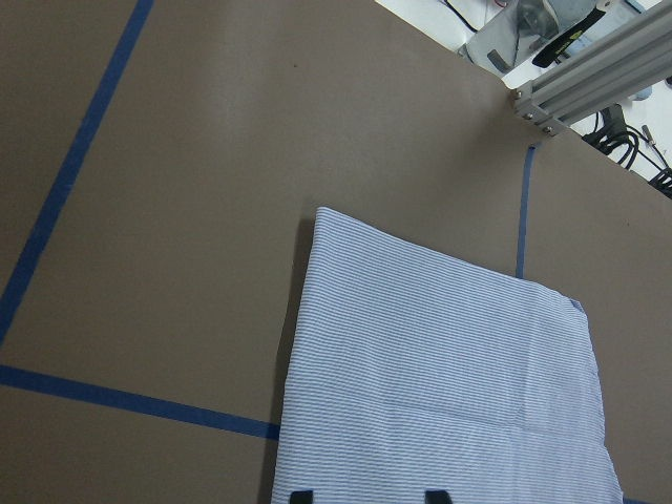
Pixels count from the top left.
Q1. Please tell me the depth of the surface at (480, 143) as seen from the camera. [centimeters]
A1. Its depth is about 50.4 cm.

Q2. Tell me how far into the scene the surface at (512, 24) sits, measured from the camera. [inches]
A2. Somewhere near 23.7 in.

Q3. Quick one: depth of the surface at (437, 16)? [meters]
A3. That's 0.675 m.

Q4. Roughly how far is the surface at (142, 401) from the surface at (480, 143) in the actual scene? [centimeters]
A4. Best guess: 39.5 cm.

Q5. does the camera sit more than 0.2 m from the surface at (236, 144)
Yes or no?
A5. Yes

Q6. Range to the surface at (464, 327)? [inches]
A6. That's 17.1 in.

